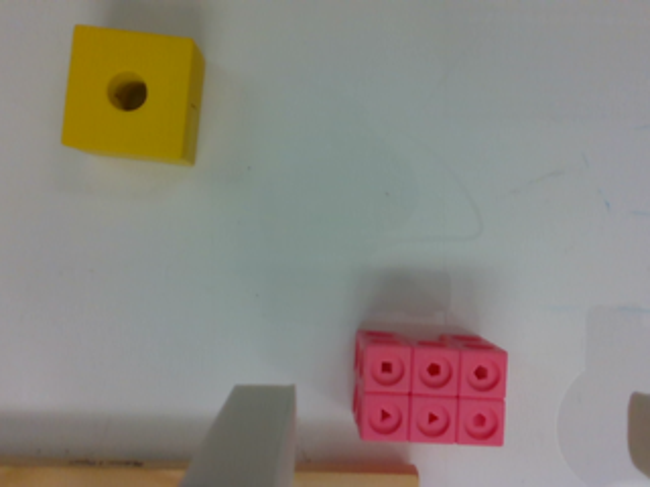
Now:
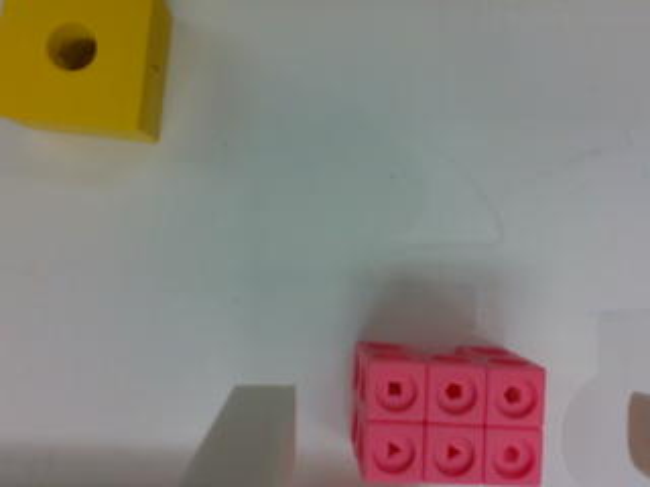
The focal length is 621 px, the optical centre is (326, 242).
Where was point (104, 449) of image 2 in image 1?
[151, 416]
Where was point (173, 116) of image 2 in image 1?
[206, 143]
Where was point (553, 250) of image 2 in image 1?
[521, 254]
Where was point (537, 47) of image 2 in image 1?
[509, 85]
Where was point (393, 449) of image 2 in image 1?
[384, 415]
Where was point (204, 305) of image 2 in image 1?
[231, 299]
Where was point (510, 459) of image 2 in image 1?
[479, 424]
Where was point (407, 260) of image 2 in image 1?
[399, 262]
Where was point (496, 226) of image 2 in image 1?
[473, 234]
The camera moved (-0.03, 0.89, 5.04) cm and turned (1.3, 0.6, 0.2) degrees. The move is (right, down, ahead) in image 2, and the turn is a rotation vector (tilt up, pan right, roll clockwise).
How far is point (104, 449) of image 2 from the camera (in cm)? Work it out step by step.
Match in image 1: (151, 416)
Lens distortion: small
With the camera's turn undone = (151, 416) rotated by (-1.3, -0.6, -0.2) degrees = (143, 432)
Disparity in x = 143 − 104 = 39 px
Pixels from centre = 143 − 326 = -183 px
Depth = (focal length × move right − pixels from centre × move ahead) ÷ disparity = (621 × (-0.03) − (-183) × 5.04) ÷ 39 = (-18.63 − (-922.32)) ÷ 39 = 903.69 ÷ 39 = 23.2 cm
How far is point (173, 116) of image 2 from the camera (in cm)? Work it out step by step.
Match in image 1: (206, 143)
Lens distortion: small
With the camera's turn undone = (206, 143) rotated by (-1.3, -0.6, -0.2) degrees = (199, 158)
Disparity in y = 158 − 116 = 42 px
Pixels from centre = 158 − 242 = -84 px
Depth = (focal length × move down − pixels from centre × move ahead) ÷ disparity = (621 × 0.89 − (-84) × 5.04) ÷ 42 = (552.69 − (-423.36)) ÷ 42 = 976.05 ÷ 42 = 23.2 cm
